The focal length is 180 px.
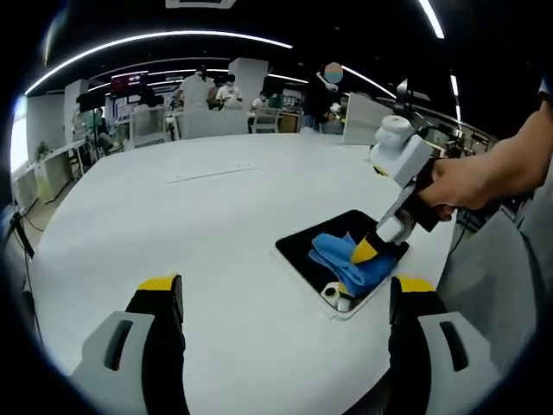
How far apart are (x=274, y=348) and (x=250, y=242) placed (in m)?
0.18

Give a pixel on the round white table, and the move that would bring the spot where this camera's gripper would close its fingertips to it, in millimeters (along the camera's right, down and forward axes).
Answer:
(190, 216), offset (-192, -32, 224)

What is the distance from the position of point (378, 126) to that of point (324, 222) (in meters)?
1.36

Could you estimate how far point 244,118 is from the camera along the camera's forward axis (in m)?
1.20

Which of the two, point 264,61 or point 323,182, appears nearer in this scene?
point 323,182

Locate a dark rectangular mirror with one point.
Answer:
[308,239]

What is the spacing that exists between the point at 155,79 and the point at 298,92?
4.19 m

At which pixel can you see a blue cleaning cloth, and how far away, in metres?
[346,257], 0.250 metres

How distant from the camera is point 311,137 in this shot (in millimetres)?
1356

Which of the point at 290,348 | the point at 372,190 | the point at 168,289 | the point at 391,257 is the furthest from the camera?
the point at 372,190

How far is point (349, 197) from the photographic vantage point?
0.48 meters

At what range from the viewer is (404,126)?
0.516 ft

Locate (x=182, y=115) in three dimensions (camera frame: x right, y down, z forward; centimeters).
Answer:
(-72.4, -66.2, 104.8)

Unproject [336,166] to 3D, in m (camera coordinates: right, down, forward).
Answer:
(0.217, -0.169, 0.716)

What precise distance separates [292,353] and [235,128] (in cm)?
132.0

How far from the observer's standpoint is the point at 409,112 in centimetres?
145.3

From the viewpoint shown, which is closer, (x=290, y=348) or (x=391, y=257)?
(x=290, y=348)

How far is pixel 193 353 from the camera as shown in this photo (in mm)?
134

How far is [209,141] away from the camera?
1.00 metres

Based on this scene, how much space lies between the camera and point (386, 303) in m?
0.20
